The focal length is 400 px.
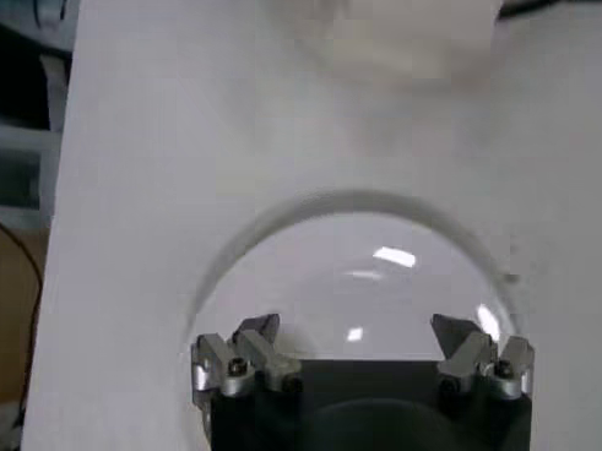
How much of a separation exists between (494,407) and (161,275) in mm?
311

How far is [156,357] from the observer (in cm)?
37.6

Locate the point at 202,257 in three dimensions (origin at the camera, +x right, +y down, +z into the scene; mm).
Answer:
(-89, 30, 378)

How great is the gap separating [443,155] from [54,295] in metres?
0.38

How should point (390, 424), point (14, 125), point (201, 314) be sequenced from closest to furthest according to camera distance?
point (390, 424)
point (201, 314)
point (14, 125)

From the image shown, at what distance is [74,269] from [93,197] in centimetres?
6.6

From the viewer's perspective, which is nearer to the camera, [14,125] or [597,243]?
[597,243]

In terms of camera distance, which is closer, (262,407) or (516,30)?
(262,407)

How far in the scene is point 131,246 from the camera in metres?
0.38

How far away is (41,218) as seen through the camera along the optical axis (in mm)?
893

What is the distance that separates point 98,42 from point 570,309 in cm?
51.9

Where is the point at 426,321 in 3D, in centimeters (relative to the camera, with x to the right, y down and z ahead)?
(11.9, 9.1, 37.0)

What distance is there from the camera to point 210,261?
378mm

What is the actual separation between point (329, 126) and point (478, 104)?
14.9 centimetres

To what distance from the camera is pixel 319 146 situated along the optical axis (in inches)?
14.95

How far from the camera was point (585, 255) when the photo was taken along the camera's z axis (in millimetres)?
374

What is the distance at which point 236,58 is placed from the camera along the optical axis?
0.38 meters

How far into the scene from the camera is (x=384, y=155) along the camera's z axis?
37.8 centimetres

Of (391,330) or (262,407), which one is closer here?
(262,407)

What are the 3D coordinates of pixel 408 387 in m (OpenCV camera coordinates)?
(0.040, 0.061, 0.146)

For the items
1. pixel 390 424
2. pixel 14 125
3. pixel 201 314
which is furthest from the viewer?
pixel 14 125

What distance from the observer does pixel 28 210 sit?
89.6cm

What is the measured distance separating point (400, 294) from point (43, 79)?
33.67 inches
